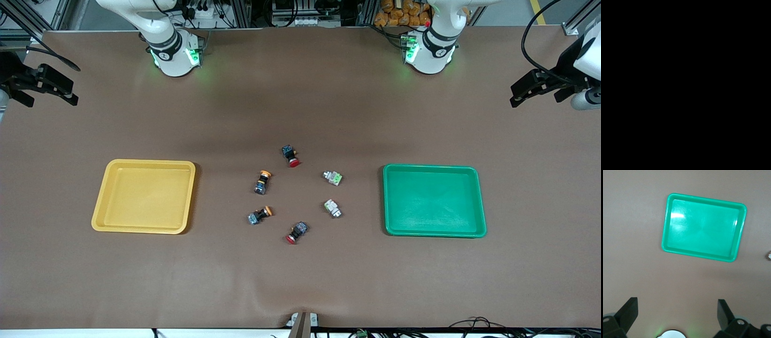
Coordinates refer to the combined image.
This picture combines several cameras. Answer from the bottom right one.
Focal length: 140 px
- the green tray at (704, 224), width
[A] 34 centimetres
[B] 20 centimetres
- A
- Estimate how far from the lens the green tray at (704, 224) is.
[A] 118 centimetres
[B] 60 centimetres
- B
